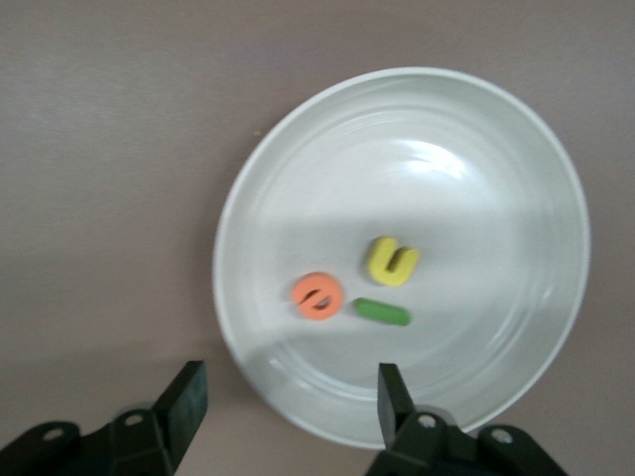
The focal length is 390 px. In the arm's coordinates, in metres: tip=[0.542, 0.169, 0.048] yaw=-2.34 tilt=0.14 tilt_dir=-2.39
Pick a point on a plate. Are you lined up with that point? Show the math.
Plate: at (427, 158)
Where the gripper would land: (287, 338)
Error right in the image ≈ 0.077 m
Error up in the image ≈ 0.097 m
Image right, in the arm's axes = (cos(yaw), sin(yaw)) = (cos(-2.34), sin(-2.34)) = (-0.696, -0.718)
Image up, in the arm's axes = (-sin(yaw), cos(yaw)) = (0.718, -0.696)
Move = error right × image right + error up × image up = 0.077 × (-0.696, -0.718) + 0.097 × (0.718, -0.696) = (0.016, -0.123) m
New position = tip + move = (0.542, 0.169) + (0.016, -0.123) = (0.558, 0.046) m
Length of the move = √(0.016² + (-0.123)²) = 0.124 m
Lined up (within 0.02 m)? 0.124 ≥ 0.02, so no
